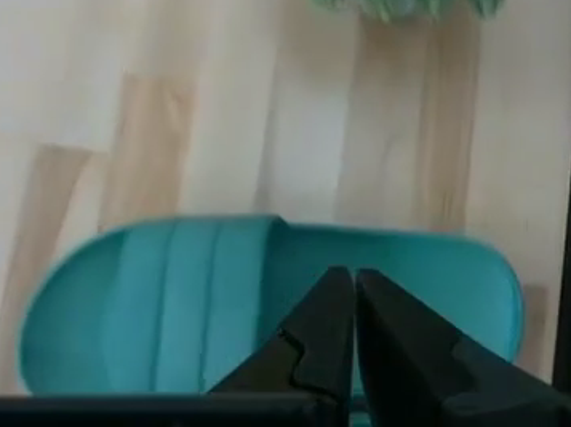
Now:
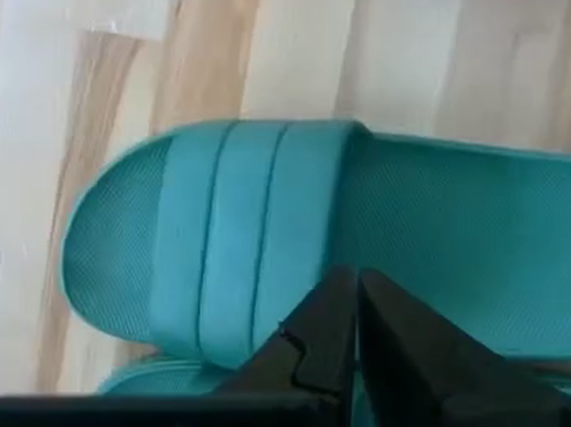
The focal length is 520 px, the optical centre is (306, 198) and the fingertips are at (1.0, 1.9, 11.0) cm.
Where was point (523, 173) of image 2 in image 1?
[400, 248]
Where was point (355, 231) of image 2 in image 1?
[279, 300]
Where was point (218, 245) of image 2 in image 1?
[169, 318]
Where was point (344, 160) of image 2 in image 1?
[269, 245]
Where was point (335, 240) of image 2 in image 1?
[264, 308]
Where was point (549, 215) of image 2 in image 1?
[420, 278]
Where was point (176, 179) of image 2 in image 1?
[131, 268]
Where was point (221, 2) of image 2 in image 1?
[159, 124]
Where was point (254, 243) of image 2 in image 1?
[201, 314]
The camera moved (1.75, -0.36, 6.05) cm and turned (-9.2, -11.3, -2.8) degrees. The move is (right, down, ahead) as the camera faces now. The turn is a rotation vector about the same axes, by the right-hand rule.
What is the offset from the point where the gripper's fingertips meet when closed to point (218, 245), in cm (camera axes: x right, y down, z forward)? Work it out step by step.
Same point in image 1: (169, 318)
Lens distortion: small
With the camera's turn undone = (169, 318) rotated by (9.2, 11.3, 2.8) degrees = (273, 226)
Disparity in x = 273 - 218 = 55 px
Pixels from centre = 273 - 306 = -33 px
Depth = (focal length * move right - pixels from centre * move ahead) / disparity = (520 * 1.75 - (-33) * 6.05) / 55 = (910 - (-199.65)) / 55 = 1109.65 / 55 = 20.2 cm
Right of the camera = (x - centre x) * depth / focal length = (218 - 306) * 20.2 / 520 = -3.4 cm
Down from the camera = (y - centre y) * depth / focal length = (245 - 198) * 20.2 / 520 = 1.8 cm
Offset = (right, down, depth) - fingertips = (-3.4, 1.8, 20.2) - (1.0, 1.9, 11.0) = (-4.4, -0.1, 9.2) cm
Between the fingers? no
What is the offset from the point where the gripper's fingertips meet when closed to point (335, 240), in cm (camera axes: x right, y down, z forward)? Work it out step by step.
Same point in image 1: (264, 308)
Lens distortion: small
With the camera's turn undone = (264, 308) rotated by (9.2, 11.3, 2.8) degrees = (364, 223)
Disparity in x = 364 - 335 = 29 px
Pixels from centre = 364 - 306 = 58 px
Depth = (focal length * move right - pixels from centre * move ahead) / disparity = (520 * 1.75 - 58 * 6.05) / 29 = (910 - 350.9) / 29 = 559.1 / 29 = 19.3 cm
Right of the camera = (x - centre x) * depth / focal length = (335 - 306) * 19.3 / 520 = 1.1 cm
Down from the camera = (y - centre y) * depth / focal length = (240 - 198) * 19.3 / 520 = 1.6 cm
Offset = (right, down, depth) - fingertips = (1.1, 1.6, 19.3) - (1.0, 1.9, 11.0) = (0.1, -0.3, 8.3) cm
Between the fingers? no
